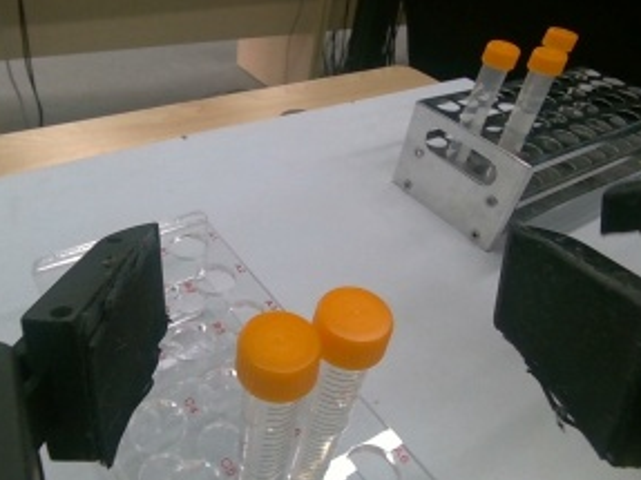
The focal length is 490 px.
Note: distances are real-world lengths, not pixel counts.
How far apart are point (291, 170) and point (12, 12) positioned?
1236 millimetres

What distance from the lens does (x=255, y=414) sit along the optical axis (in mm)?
122

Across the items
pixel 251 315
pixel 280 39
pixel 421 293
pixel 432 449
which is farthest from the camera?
pixel 280 39

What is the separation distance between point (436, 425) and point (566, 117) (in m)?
0.268

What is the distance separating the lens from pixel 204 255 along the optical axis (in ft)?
0.688

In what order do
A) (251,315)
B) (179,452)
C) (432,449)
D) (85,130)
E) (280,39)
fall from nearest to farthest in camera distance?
(179,452) → (251,315) → (432,449) → (85,130) → (280,39)

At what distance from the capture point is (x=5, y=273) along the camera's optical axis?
0.884ft

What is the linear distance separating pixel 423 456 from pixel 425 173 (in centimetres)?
22.1

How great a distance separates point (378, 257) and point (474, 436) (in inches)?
5.20

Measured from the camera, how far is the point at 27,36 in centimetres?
123.3

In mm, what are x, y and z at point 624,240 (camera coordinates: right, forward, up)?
(241, 405, 0)

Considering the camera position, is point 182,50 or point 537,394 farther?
point 182,50

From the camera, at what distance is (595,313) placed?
75 millimetres

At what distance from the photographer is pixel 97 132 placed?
441mm

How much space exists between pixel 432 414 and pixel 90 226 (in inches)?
9.46

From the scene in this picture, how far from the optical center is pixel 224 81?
87.71 inches

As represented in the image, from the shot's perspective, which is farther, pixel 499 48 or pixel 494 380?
pixel 499 48

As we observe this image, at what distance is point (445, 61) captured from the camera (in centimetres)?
143.2

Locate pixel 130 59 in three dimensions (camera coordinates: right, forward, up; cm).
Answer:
(-91.0, 226.3, 86.7)

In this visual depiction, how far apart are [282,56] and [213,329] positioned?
208.0 cm

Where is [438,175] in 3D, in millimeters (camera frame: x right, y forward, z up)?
(89, 377, 49)

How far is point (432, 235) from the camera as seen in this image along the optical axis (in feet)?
1.209

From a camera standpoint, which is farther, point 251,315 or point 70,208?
point 70,208
